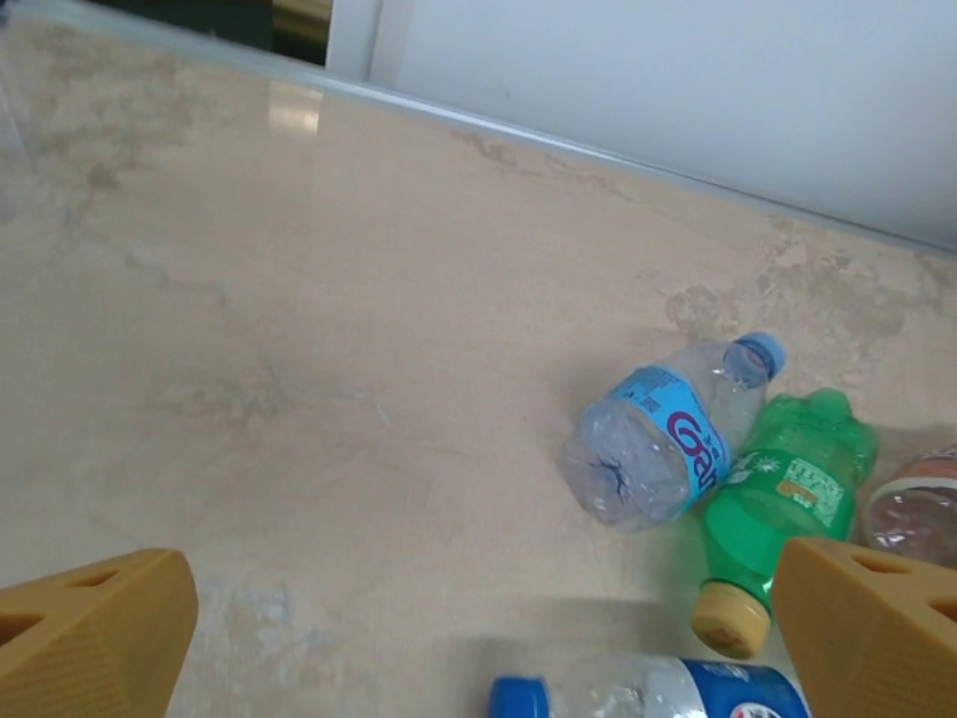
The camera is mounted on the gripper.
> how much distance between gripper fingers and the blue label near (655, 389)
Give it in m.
about 0.220 metres
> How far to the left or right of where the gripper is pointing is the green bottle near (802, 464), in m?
0.160 metres to the right
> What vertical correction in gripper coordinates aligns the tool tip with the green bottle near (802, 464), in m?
0.101 metres down
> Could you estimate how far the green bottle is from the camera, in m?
about 0.284 metres
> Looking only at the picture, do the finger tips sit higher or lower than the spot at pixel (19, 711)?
higher
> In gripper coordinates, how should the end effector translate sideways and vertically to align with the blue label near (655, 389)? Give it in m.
0.090 metres to the right; 0.072 metres down
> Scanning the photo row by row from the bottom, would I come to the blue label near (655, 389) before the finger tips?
no
